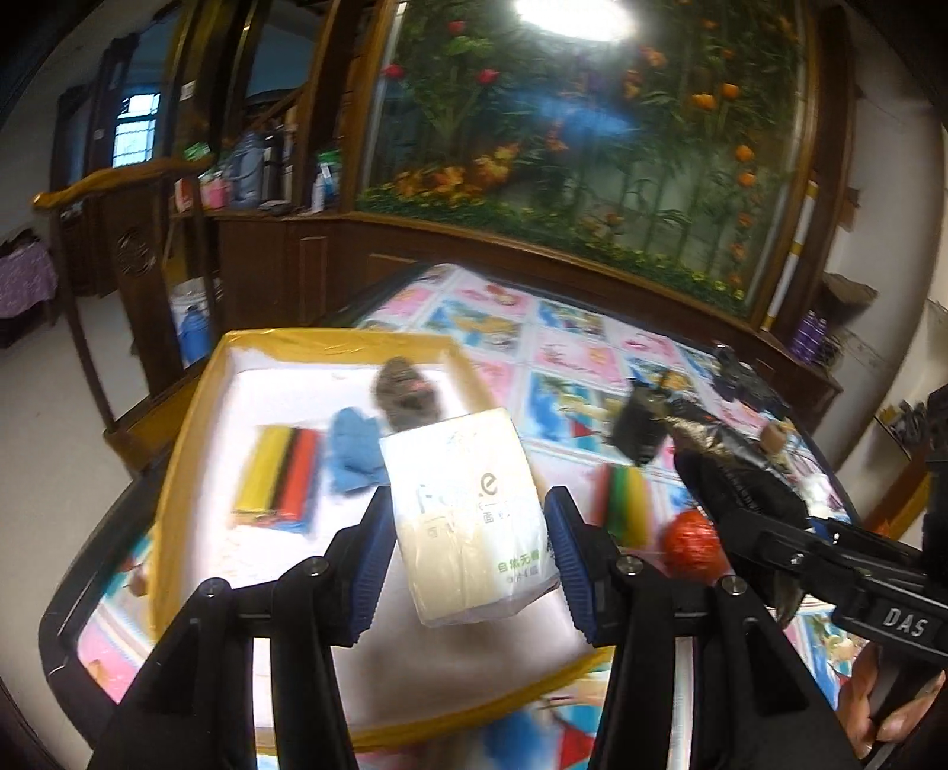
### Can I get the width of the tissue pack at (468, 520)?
0.046 metres

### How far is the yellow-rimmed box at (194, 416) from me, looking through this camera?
0.200 metres

